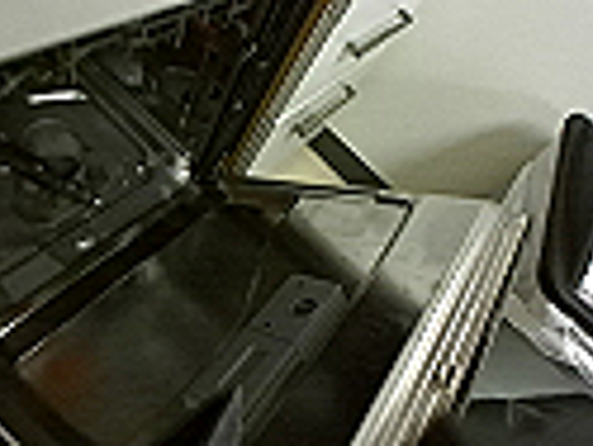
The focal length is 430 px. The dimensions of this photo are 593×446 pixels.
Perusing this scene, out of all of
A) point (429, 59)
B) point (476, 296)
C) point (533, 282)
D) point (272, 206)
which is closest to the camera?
point (476, 296)

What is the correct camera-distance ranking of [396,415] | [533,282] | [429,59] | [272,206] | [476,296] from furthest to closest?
1. [429,59]
2. [272,206]
3. [533,282]
4. [476,296]
5. [396,415]

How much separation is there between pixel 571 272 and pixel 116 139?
3.022 ft

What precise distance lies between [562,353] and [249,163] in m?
0.652

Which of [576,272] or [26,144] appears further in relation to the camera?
[26,144]

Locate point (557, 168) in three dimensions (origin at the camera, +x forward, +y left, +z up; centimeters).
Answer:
(75.9, -46.5, 9.7)

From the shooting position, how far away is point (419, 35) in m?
1.041

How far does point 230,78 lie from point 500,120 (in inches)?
26.93

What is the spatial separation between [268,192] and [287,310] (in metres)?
0.373

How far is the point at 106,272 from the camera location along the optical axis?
76.0 centimetres

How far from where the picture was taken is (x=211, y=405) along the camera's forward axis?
0.107 meters

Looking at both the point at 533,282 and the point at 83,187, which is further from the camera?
the point at 83,187

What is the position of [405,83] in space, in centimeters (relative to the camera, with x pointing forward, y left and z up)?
(113.6, -28.9, 37.1)

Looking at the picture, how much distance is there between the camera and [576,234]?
63.2 centimetres

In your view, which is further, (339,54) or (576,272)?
(339,54)

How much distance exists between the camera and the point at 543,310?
0.614 metres

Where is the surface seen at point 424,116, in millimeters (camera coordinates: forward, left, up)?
(1161, -347, 290)

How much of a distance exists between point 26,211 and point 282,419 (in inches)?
27.56

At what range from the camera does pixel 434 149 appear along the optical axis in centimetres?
120.1

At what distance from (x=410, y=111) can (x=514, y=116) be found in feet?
0.869

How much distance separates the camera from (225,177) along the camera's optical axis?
2.997ft

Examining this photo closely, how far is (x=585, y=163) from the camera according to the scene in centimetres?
74.8

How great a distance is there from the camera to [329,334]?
1.541ft
